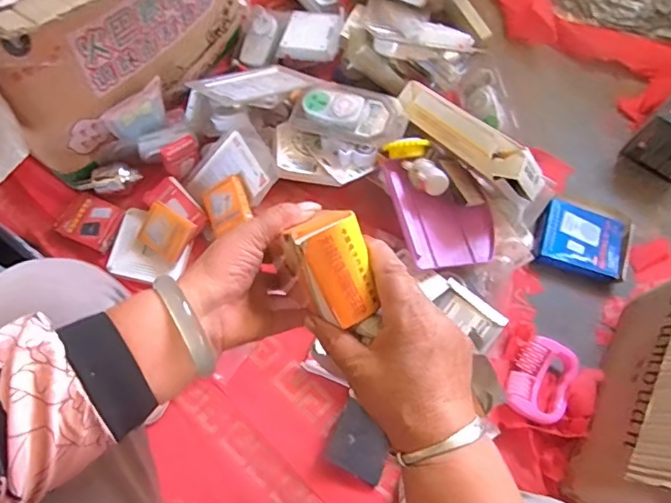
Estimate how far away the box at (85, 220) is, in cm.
88.1
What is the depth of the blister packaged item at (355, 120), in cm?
87.3
